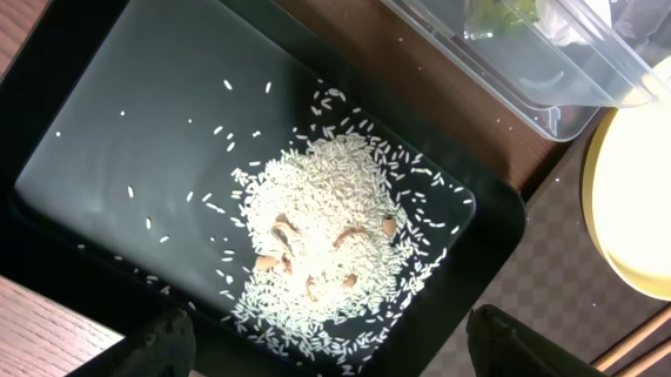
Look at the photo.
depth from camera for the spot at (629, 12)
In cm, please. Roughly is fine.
25cm.
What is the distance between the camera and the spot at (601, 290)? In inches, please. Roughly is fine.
12in.
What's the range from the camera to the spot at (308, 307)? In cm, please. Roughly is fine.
25cm.
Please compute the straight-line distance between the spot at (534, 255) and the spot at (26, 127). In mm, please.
327mm.
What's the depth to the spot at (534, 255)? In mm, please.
277mm.
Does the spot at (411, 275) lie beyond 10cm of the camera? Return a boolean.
True
